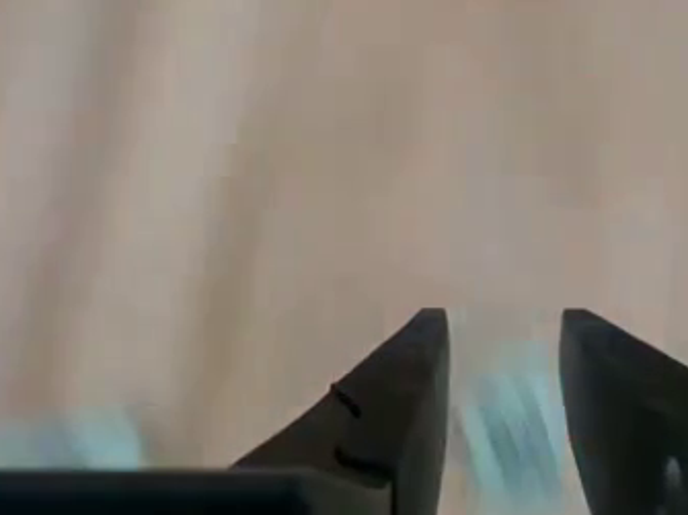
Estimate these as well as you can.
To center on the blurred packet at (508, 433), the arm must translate right.
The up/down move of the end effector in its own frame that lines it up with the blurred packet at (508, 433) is 3 inches down.
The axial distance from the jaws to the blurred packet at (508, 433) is 3 inches.
